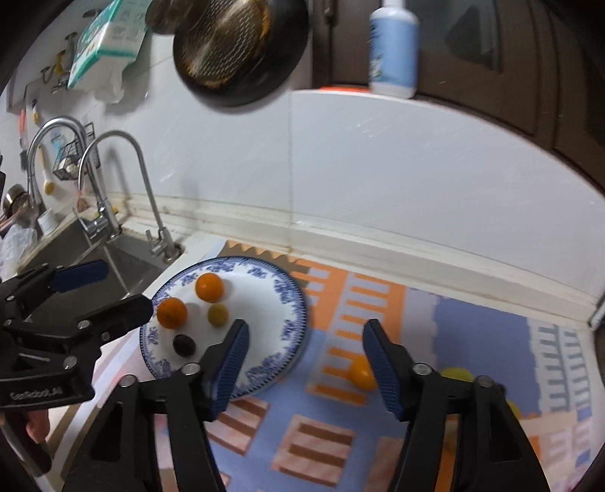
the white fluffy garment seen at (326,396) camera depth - not in this picture
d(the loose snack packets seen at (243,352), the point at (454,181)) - can't see any loose snack packets
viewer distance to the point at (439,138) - 21.4 cm
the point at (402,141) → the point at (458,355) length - 26.6 cm
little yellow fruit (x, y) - (216,313)
